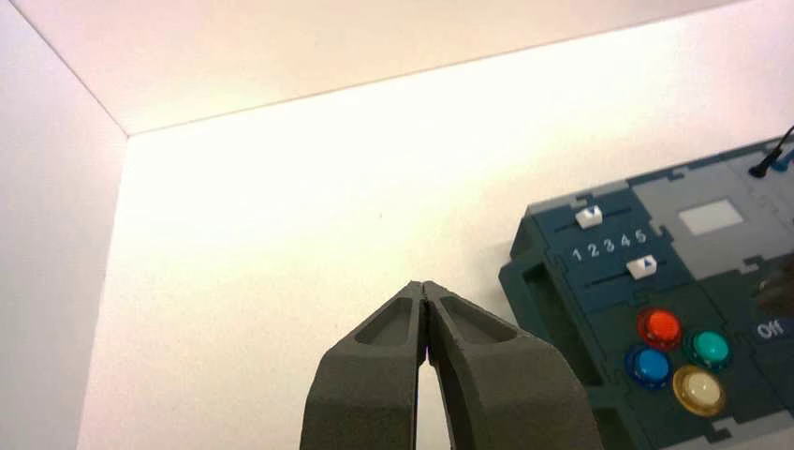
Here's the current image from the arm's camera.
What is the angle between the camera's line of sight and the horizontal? around 59°
